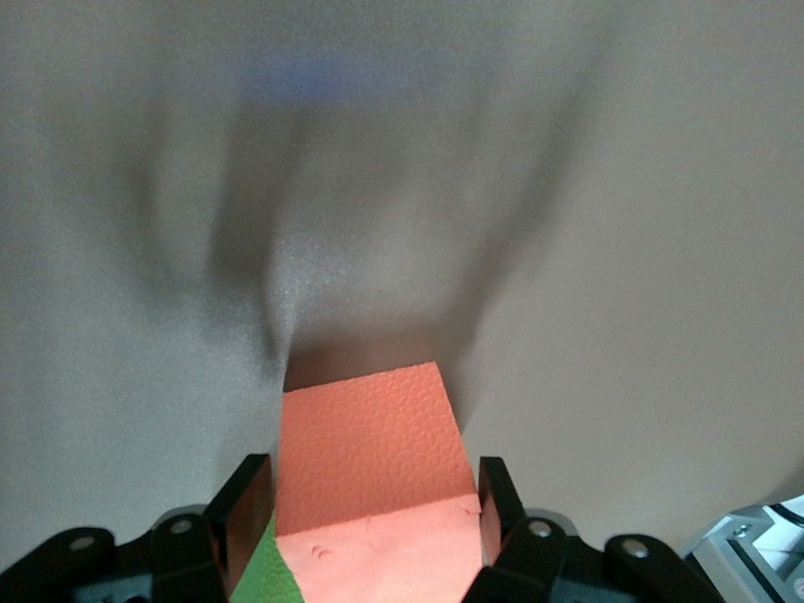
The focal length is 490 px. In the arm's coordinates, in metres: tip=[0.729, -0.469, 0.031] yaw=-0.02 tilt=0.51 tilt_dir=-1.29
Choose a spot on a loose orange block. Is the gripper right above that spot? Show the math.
Loose orange block: at (364, 440)
Where the gripper would land: (375, 490)
Gap right in the image ≈ -0.001 m
Gap up in the image ≈ 0.025 m
Image right, in the arm's axes = (cos(yaw), sin(yaw)) = (cos(-0.02), sin(-0.02)) = (1.000, -0.020)
Image up, in the arm's axes = (-sin(yaw), cos(yaw)) = (0.020, 1.000)
Move = gap right × image right + gap up × image up = -0.001 × (1.000, -0.020) + 0.025 × (0.020, 1.000) = (-0.001, 0.025) m
New position = tip + move = (0.729, -0.469) + (-0.001, 0.025) = (0.728, -0.444) m
Distance to move = √((-0.001)² + 0.025²) = 0.025 m
Lined up (within 0.02 m)? 0.025 ≥ 0.02, so no
